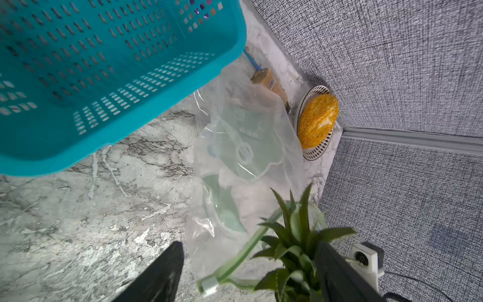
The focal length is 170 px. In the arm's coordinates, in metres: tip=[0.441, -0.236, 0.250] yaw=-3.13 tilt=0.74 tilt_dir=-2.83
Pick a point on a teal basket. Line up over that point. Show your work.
Teal basket: pixel (101, 62)
Going straight down, the gripper lands at: (148, 155)
Gap right in the picture ≈ -0.036 m
Gap up in the picture ≈ 0.121 m
Picture right, in the arm's axes = (cos(yaw), sin(yaw)) = (cos(-3.13), sin(-3.13)) = (-1.000, -0.012)
Picture up, in the arm's axes = (-sin(yaw), cos(yaw)) = (0.012, -1.000)
Move = gap right * picture right + gap up * picture up = -0.036 * (-1.000, -0.012) + 0.121 * (0.012, -1.000) = (0.037, -0.121) m
Goal = tip + move = (0.441, -0.236) + (0.037, -0.121) = (0.478, -0.357) m
Length of the move = sqrt(0.037^2 + (-0.121)^2) = 0.127 m
Lined up already (within 0.02 m)? 0.127 >= 0.02, so no
